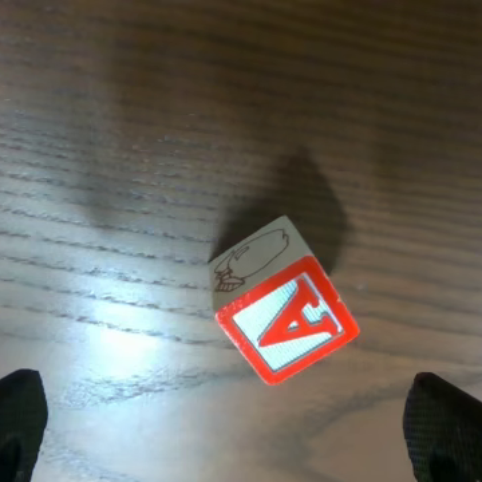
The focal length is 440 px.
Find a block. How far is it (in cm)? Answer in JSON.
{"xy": [285, 319], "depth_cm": 11.4}
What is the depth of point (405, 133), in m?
0.13
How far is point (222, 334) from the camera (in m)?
0.15
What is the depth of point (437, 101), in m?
0.13
